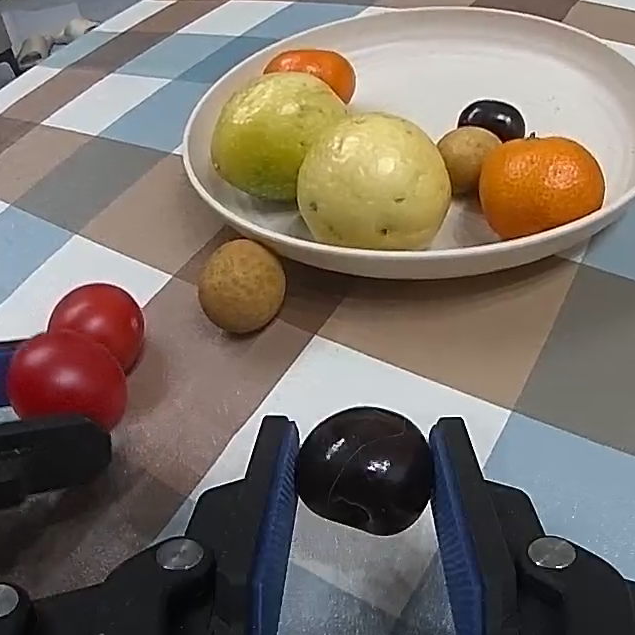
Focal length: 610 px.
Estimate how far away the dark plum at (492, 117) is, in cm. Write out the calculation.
Actual span ~ 2.5 cm
Edges: (464, 109), (526, 128)
Apparent span = sqrt((526 - 464)**2 + (128 - 109)**2) = 65 px
Depth = focal length * actual span / apparent span = 610 * 2.5 / 65 = 23.5 cm
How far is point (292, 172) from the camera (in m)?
0.208
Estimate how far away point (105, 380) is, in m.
0.142
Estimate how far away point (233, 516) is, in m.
0.091
